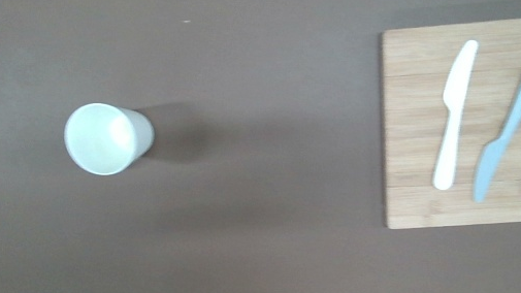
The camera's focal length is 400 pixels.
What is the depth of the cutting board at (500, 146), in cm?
47.4
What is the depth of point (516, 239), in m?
0.509
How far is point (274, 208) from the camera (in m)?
0.513
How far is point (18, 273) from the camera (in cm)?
54.8
